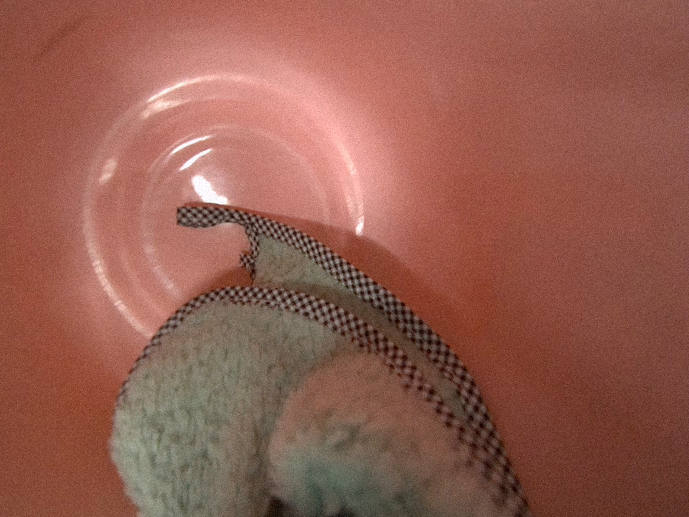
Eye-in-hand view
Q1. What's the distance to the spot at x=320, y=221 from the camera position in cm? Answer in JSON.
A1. {"result_cm": 10.6}

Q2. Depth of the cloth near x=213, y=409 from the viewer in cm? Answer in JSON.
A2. {"result_cm": 9.8}

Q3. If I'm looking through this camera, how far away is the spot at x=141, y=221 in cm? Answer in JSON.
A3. {"result_cm": 10.5}

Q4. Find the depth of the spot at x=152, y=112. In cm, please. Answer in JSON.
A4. {"result_cm": 9.7}

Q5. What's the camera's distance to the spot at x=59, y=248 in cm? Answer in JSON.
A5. {"result_cm": 9.8}

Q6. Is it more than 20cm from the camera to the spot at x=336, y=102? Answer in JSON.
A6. {"result": false}

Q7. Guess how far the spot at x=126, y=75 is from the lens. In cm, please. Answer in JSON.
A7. {"result_cm": 8.8}

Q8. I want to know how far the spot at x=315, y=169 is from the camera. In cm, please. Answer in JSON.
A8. {"result_cm": 10.3}

